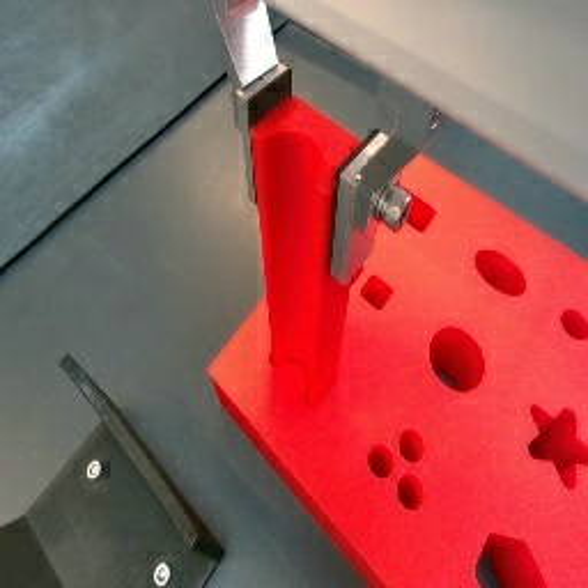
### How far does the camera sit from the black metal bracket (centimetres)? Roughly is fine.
The camera is separated from the black metal bracket by 24 cm.

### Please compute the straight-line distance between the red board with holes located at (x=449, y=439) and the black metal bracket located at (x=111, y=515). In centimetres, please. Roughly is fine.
The distance of the red board with holes located at (x=449, y=439) from the black metal bracket located at (x=111, y=515) is about 22 cm.

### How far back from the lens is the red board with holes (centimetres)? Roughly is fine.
The z-distance from the camera to the red board with holes is 21 cm.

